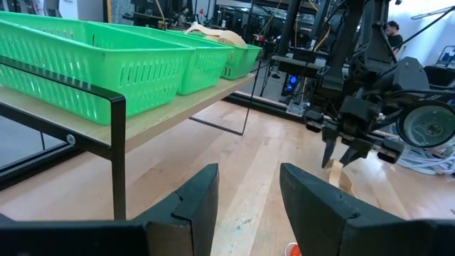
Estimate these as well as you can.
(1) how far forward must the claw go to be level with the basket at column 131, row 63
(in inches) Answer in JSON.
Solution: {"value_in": 2.6}
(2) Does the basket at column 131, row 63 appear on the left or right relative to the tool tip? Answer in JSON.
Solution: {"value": "left"}
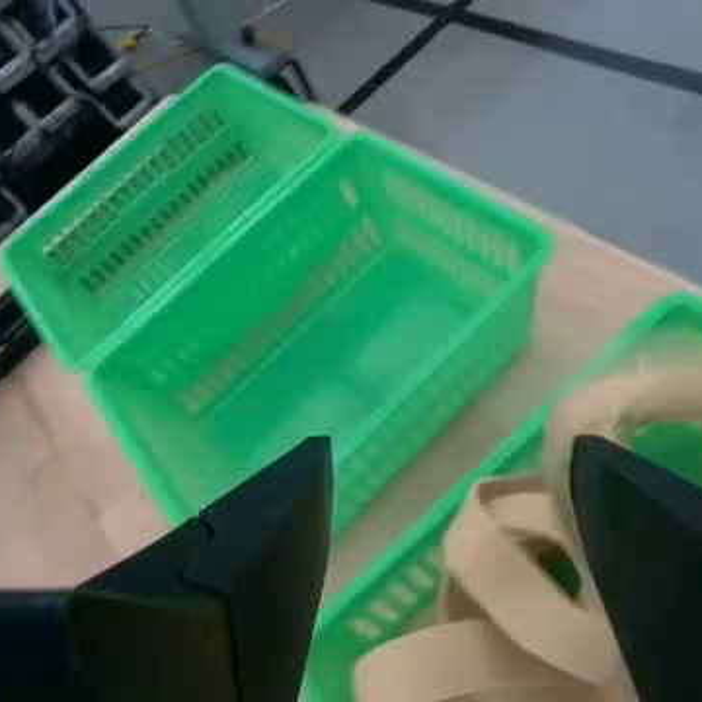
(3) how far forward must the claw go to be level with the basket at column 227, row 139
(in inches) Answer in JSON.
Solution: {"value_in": 10.3}
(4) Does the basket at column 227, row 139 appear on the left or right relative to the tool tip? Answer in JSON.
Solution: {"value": "left"}
